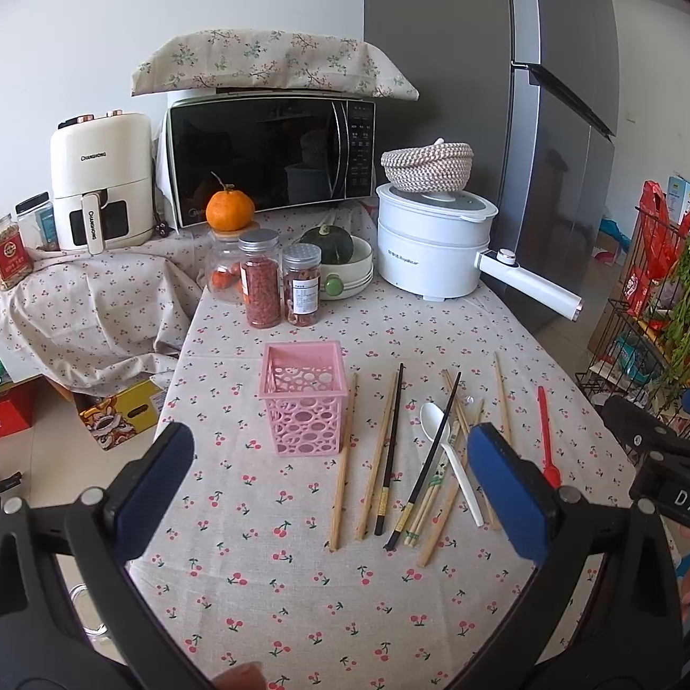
Prompt: 0.09m of clearance, enough for the pink perforated basket?
Response: Yes.

Prompt: What's the camera depth reading for the pink perforated basket? Measure in m.
Response: Around 0.297m.

Prompt: Compute the depth of the white electric pot near x=433, y=238 in camera coordinates. Measure in m.
Response: Around 0.508m.

Prompt: what length is the pink perforated basket
Measure in m.
Response: Around 0.119m.

Prompt: I'd like the distance from the camera to the black chopstick near x=448, y=411. Measure in m.
Response: Around 0.362m.

